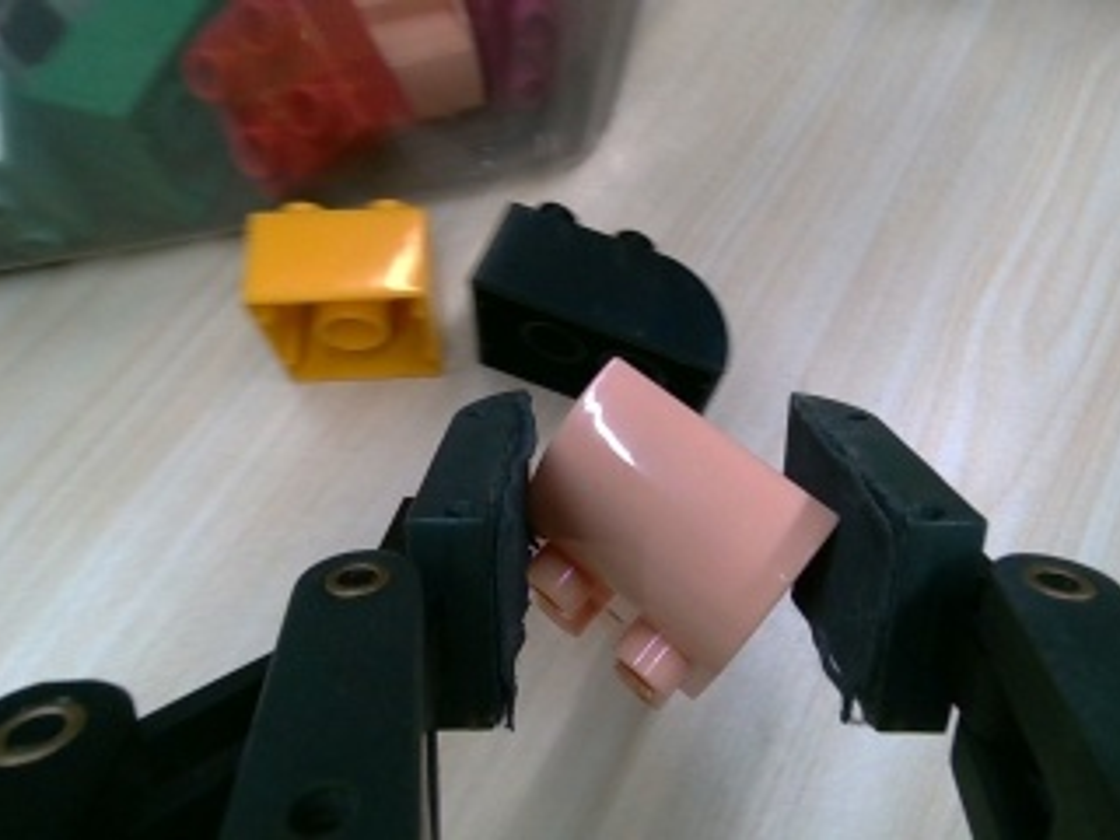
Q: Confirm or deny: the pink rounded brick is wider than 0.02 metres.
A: Yes
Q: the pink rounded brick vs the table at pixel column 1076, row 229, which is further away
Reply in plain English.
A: The table, it's more distant.
